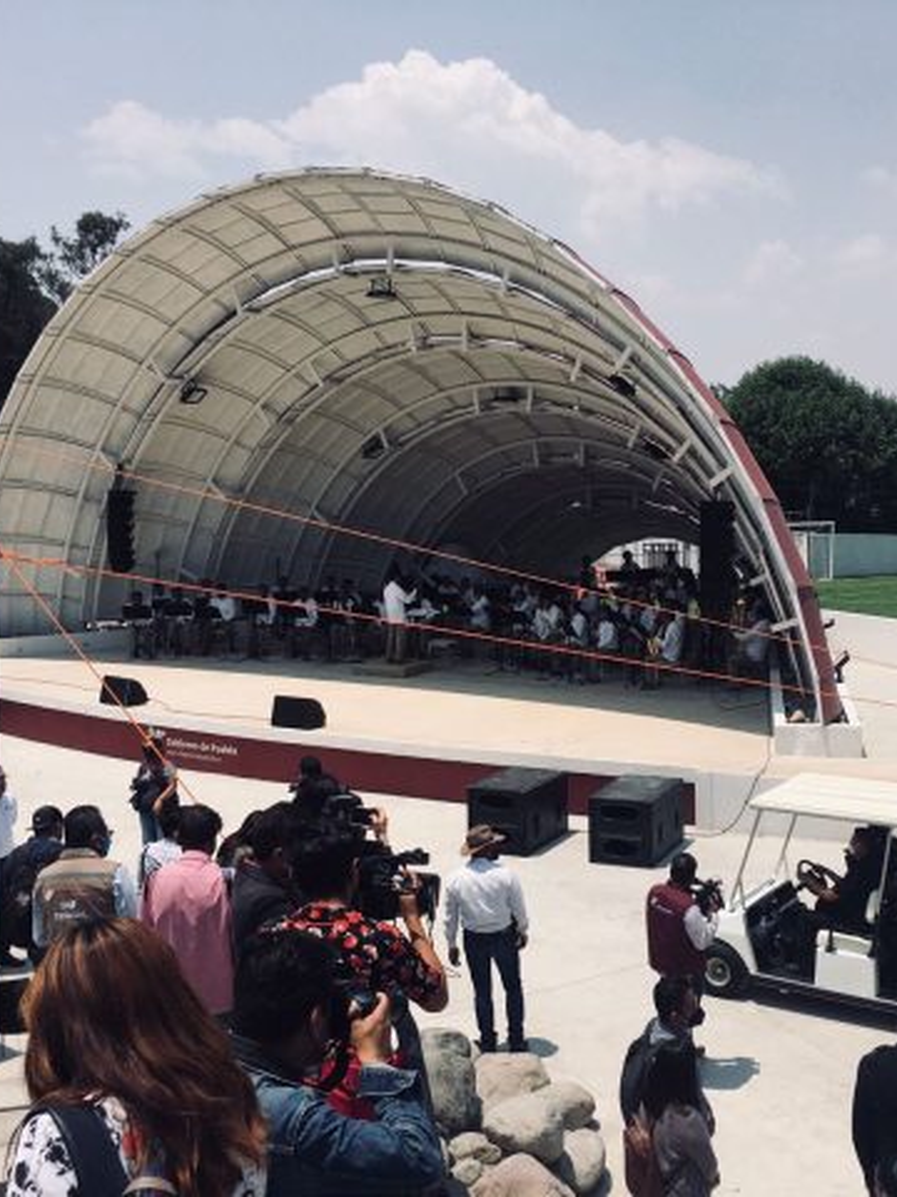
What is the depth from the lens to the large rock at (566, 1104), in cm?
730.1
